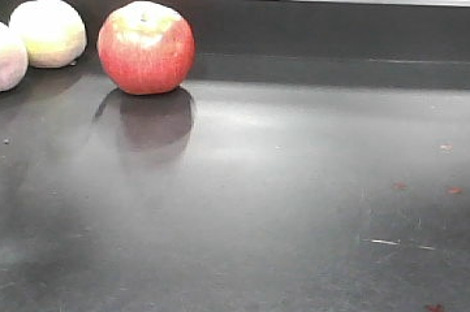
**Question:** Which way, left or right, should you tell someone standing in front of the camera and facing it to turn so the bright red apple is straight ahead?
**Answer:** right

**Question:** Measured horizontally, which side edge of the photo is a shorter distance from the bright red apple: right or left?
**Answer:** left

